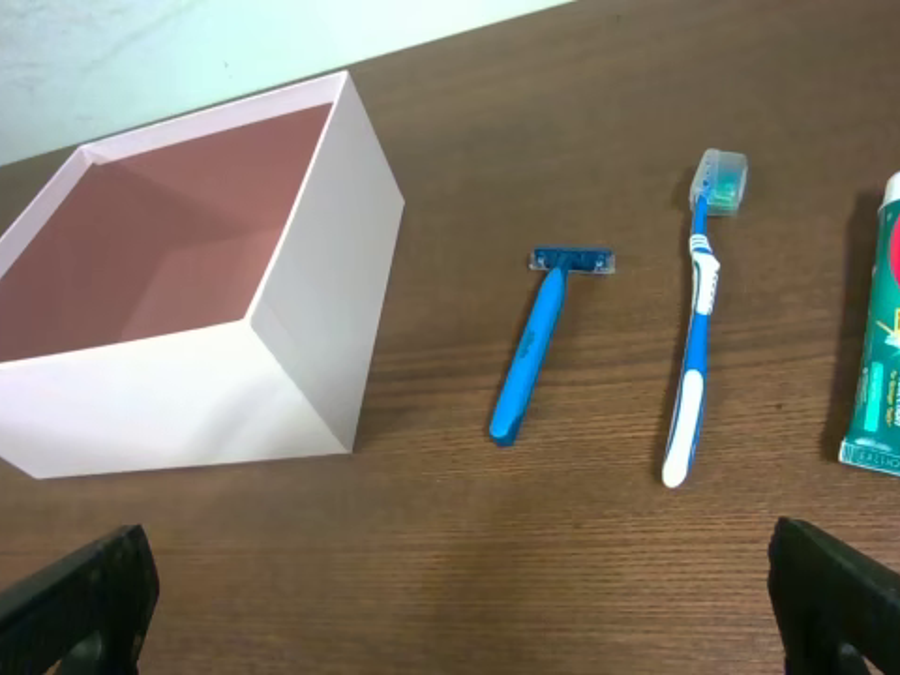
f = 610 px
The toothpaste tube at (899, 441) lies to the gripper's right.
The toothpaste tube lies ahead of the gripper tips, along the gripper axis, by 99 mm.
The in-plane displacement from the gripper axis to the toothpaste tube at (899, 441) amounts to 151 mm to the right and 45 mm down.
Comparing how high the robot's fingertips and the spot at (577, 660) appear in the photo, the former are higher.
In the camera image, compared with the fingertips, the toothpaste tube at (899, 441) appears higher.
